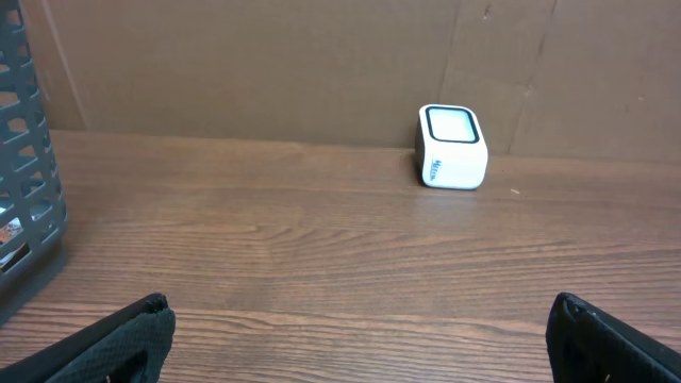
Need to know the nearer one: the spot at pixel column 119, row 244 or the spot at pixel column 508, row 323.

the spot at pixel column 508, row 323

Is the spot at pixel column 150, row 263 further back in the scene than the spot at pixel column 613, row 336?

yes

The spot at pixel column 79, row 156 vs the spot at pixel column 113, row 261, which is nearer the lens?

the spot at pixel column 113, row 261

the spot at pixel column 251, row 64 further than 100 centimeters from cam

no

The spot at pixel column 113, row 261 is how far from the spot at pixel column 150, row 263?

3.8 centimeters

